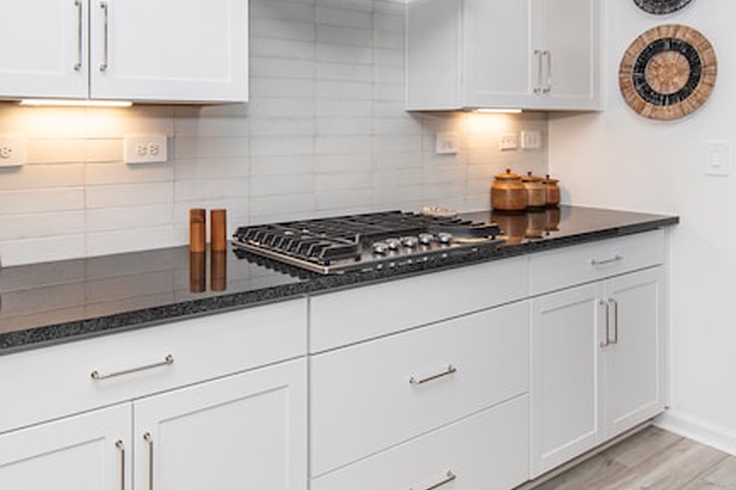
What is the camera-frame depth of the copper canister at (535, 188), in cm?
309.6
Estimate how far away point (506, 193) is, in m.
3.023
